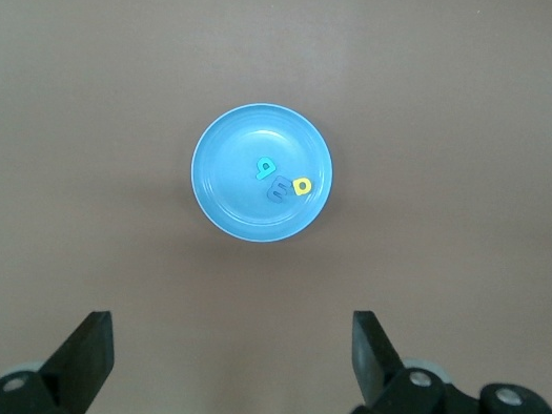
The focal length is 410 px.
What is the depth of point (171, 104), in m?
0.581
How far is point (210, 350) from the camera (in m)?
0.634
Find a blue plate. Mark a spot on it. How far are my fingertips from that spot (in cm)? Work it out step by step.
Where the fingertips would meet: at (234, 320), depth ≈ 16.4 cm
Blue plate: at (262, 159), depth ≈ 58.6 cm
Ahead = object depth − fingertip depth = 58.6 − 16.4 = 42.2 cm
Right of the fingertips ≈ 1.4 cm
Down from the fingertips ≈ -7.3 cm
Distance = √(ahead² + right² + down²) = √(42.2² + 1.4² + (-7.3)²) = 42.8 cm
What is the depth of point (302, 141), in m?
0.579
